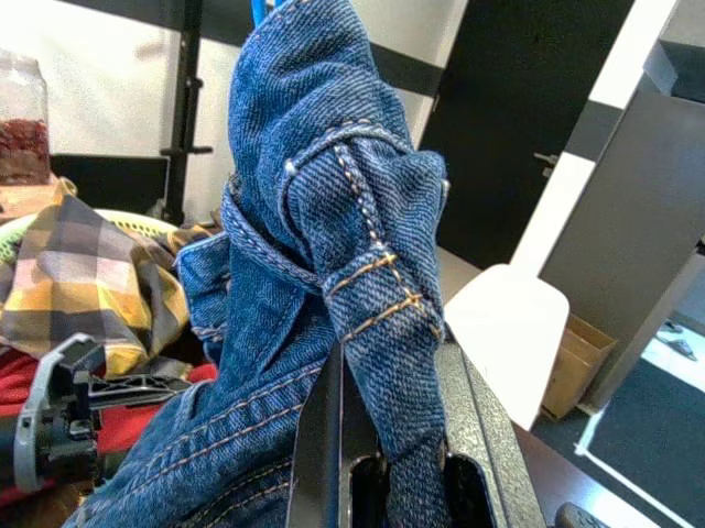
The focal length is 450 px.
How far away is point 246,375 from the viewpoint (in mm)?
125

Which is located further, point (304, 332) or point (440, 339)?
point (304, 332)

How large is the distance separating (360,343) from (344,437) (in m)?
0.014

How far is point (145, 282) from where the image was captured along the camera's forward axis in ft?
1.606

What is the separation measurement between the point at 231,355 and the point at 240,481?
0.109 ft

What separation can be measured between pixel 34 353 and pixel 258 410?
40.1cm

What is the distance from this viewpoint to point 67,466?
1.027 ft

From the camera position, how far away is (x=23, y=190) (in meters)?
0.782

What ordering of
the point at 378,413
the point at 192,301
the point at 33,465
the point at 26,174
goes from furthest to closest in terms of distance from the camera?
the point at 26,174
the point at 33,465
the point at 192,301
the point at 378,413

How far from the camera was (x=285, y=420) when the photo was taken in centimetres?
11.0

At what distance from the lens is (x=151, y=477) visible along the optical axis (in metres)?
0.133

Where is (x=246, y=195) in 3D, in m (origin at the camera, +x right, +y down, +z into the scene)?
(-0.027, -0.016, 0.114)

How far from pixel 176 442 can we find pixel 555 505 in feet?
2.000

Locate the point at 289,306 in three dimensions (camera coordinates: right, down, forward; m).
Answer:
(-0.017, 0.013, 0.119)

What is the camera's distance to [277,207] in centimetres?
9.3

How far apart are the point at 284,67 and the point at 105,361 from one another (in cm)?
41.2

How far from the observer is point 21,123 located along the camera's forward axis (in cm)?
74.8

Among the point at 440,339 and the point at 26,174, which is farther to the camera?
the point at 26,174

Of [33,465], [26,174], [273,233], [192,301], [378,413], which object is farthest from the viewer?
[26,174]

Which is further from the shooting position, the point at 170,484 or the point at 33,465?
the point at 33,465

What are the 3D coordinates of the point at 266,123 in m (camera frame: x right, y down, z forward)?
(-0.020, -0.031, 0.104)

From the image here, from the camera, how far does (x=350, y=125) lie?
0.277 ft
